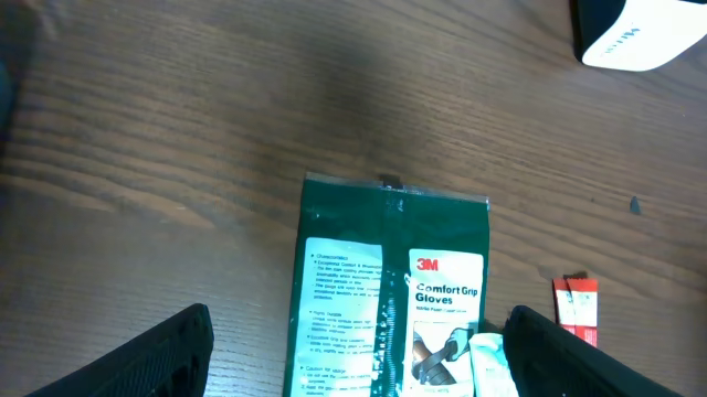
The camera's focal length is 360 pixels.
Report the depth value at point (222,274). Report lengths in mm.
227 mm
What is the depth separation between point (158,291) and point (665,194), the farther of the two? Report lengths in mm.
101 mm
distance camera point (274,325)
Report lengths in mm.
228 mm
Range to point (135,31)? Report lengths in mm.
242 mm
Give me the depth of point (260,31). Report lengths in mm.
262 mm
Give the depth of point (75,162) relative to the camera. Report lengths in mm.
220 mm
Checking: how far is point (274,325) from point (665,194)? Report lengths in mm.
352 mm
